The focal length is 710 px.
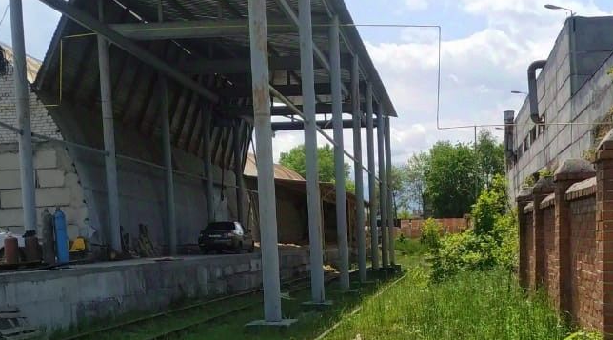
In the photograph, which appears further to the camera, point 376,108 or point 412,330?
point 376,108

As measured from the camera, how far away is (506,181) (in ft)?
162

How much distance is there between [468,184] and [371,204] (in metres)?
45.1

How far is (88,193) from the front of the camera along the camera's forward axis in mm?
22719

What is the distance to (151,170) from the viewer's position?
28.0 meters

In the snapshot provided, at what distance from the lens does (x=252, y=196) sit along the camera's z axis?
139 feet

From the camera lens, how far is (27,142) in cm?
1837

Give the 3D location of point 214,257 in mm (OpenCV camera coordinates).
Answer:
(-2781, 2739, 22534)

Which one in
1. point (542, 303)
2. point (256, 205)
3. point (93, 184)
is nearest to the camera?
point (542, 303)

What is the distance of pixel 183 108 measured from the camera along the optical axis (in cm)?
3038

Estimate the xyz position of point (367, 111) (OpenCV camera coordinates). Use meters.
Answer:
(2.21, -2.05, 25.12)

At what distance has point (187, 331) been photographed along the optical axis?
39.2ft

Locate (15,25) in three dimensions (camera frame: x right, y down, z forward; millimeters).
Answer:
(-6926, -3477, 18542)

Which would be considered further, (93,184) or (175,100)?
(175,100)

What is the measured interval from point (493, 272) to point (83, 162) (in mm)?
13844

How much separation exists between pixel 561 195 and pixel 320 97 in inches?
929

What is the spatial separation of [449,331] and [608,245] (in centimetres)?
300

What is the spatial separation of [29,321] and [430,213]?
63996 mm

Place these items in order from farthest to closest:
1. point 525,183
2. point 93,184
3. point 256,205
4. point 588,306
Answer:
point 256,205 → point 525,183 → point 93,184 → point 588,306

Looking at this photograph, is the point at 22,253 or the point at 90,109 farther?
the point at 90,109

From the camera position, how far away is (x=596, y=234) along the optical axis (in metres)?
5.60

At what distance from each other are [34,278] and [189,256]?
1271cm

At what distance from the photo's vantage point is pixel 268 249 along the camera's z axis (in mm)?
11566
